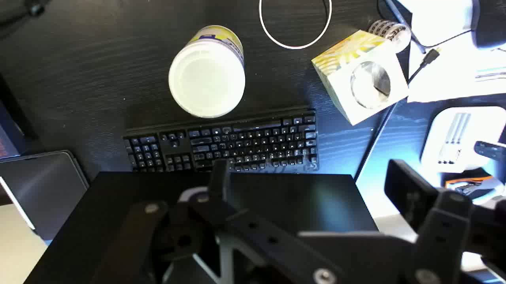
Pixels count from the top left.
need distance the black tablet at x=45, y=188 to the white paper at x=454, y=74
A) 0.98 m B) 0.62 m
A
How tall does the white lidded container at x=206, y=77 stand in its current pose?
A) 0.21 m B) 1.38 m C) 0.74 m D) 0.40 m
A
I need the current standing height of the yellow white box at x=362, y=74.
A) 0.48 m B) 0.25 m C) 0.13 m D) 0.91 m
C
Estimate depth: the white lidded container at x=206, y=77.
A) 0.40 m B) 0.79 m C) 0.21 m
A
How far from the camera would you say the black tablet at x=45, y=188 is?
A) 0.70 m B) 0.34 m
A
